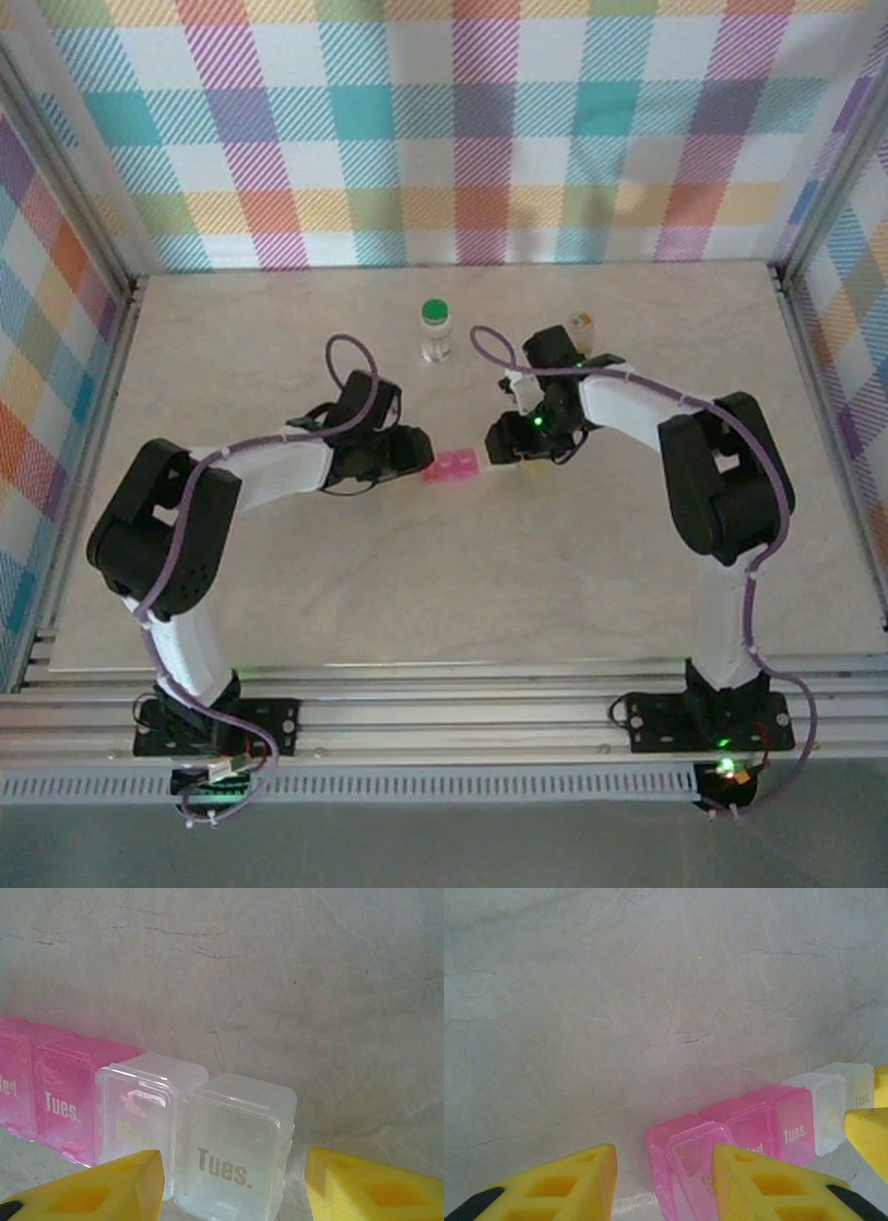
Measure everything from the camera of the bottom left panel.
The spot at pixel (x=113, y=1119) is at a depth of 99 mm.
From the camera's viewpoint, the farther of the spot at pixel (x=338, y=1111) and the spot at pixel (x=119, y=1005) is the spot at pixel (x=119, y=1005).
The z-distance from the camera to the spot at pixel (x=233, y=1137) is 84 mm.
By my estimate, the spot at pixel (x=308, y=1121) is 97 mm from the camera.
The distance from the camera to the spot at pixel (x=397, y=965) comes out to 78 mm.
The spot at pixel (x=31, y=1080) lies at roughly 112 mm from the camera.
As the crow flies, the spot at pixel (x=119, y=1005) to the spot at pixel (x=308, y=1121) is 77 mm.
